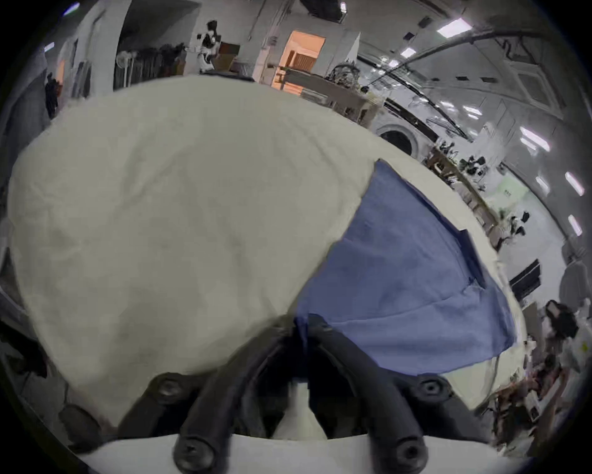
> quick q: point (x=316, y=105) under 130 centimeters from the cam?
Yes.
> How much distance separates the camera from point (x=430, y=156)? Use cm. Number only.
123
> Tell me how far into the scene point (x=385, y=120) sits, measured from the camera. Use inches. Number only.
44
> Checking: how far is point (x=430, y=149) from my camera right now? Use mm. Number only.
1136
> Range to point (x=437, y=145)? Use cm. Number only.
111
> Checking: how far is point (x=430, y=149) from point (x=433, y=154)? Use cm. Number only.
12
